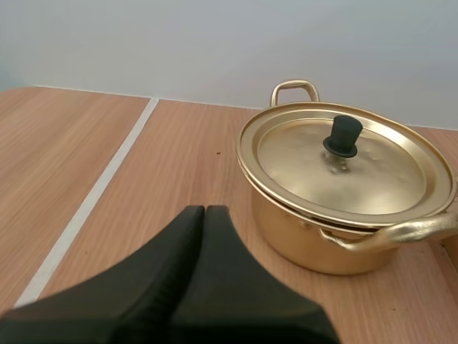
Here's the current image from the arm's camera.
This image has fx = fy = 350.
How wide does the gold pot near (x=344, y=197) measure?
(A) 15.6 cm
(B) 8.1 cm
(A)
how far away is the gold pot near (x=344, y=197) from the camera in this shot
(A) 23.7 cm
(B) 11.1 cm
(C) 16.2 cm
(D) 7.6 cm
(A)
